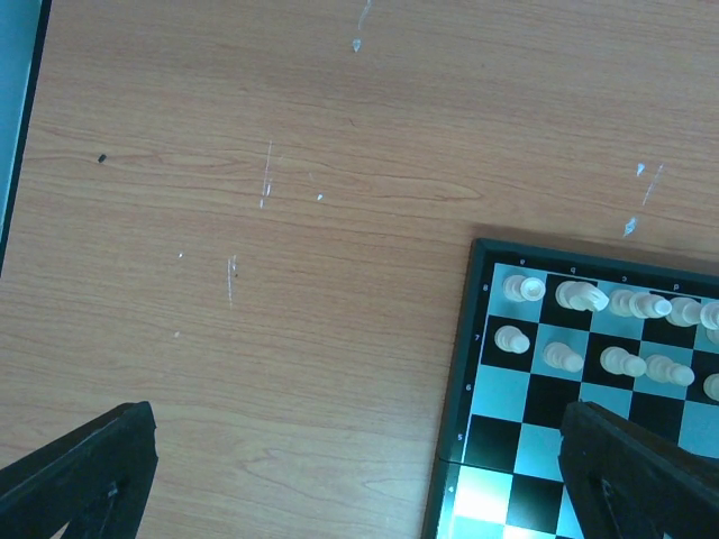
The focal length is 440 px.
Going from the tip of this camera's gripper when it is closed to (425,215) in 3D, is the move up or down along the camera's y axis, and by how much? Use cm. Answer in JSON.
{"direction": "up", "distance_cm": 7.2}

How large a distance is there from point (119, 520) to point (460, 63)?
0.305 meters

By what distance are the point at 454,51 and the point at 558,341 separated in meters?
0.202

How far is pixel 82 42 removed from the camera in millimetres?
308

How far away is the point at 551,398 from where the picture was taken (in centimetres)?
27.0

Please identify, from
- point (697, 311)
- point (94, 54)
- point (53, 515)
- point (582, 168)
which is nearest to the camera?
point (53, 515)

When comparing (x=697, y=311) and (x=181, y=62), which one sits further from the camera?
(x=181, y=62)

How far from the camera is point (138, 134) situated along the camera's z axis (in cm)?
30.5

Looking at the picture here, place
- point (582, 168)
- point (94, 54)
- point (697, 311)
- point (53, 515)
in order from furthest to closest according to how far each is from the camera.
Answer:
point (94, 54), point (582, 168), point (697, 311), point (53, 515)

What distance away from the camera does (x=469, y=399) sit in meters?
0.274

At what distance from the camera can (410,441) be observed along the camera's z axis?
0.953 ft

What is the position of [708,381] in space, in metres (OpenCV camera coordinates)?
(0.214, 0.066, 0.264)

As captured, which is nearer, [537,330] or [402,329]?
[537,330]

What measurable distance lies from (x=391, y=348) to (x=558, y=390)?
0.107m

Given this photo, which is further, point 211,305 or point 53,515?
point 211,305

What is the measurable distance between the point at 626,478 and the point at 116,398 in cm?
31.6

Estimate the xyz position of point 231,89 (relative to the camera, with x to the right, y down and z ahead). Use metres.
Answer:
(-0.085, -0.126, 0.302)

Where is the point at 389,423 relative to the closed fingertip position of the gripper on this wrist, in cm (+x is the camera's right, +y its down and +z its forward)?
(2.2, 6.7, 19.6)

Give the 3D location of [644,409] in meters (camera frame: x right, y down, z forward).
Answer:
(0.178, 0.084, 0.267)

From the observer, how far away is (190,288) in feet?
0.987

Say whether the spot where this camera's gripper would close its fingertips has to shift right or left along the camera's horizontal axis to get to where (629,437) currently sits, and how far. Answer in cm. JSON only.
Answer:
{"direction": "right", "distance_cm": 4.5}

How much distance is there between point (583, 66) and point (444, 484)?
0.941 ft

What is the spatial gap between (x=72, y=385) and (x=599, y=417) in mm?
334

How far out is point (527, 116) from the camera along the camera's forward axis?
29.0 cm

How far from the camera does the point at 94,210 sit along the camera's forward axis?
1.003ft

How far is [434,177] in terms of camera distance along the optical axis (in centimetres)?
29.3

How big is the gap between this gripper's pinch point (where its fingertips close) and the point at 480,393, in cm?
19.8
